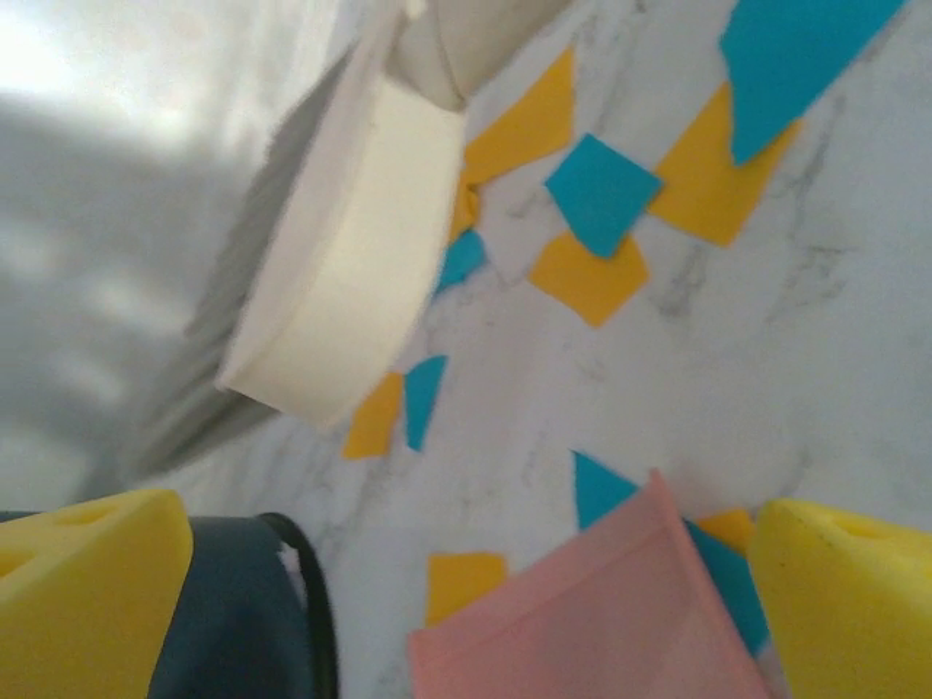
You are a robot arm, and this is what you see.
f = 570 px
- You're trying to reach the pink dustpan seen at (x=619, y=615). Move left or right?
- Right
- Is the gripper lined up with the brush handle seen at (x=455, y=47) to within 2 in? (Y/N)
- N
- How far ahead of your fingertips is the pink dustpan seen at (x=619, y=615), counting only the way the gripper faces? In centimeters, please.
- 6 cm
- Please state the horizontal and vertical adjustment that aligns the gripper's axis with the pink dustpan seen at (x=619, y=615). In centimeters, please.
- Right: 5 cm, down: 10 cm
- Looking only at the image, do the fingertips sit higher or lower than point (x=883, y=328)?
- Lower
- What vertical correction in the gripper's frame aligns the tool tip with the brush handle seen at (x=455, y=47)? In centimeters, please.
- Up: 7 cm
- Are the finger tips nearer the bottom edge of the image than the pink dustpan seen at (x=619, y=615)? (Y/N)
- N
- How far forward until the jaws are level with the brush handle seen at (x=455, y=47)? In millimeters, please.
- 66 mm
